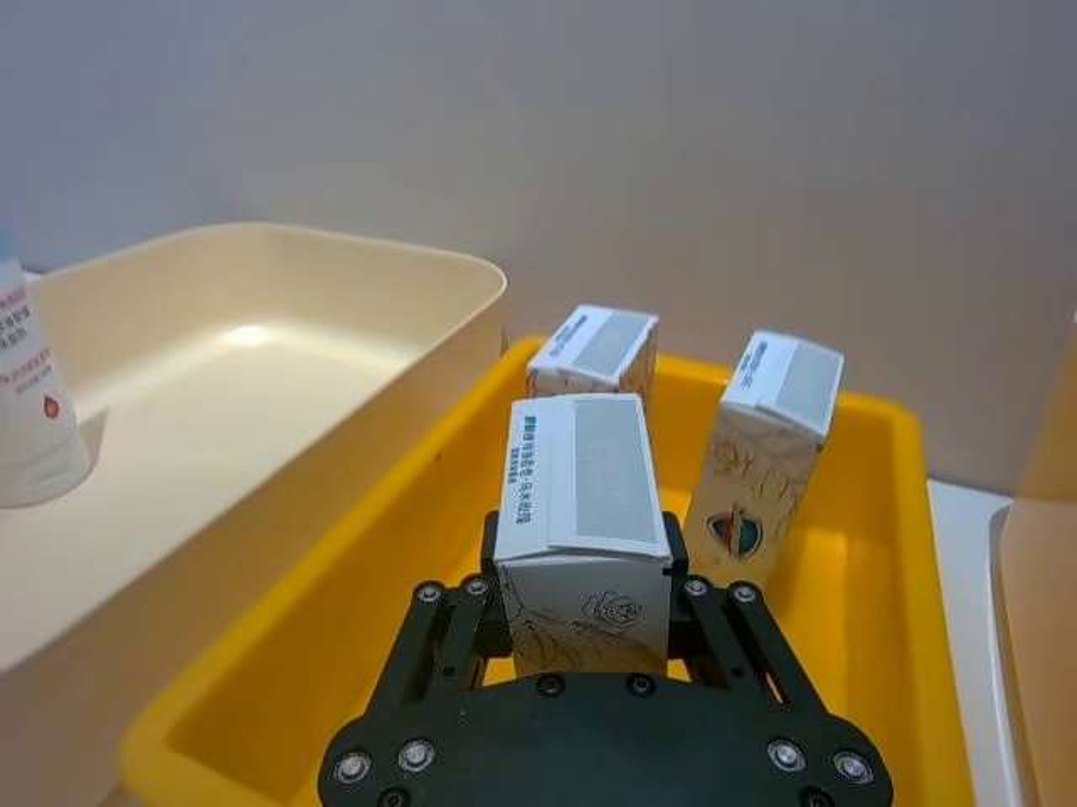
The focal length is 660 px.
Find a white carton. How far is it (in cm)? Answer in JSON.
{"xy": [581, 550], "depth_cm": 13.9}
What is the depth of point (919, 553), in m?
0.202
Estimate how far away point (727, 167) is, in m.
0.323
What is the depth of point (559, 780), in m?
0.102
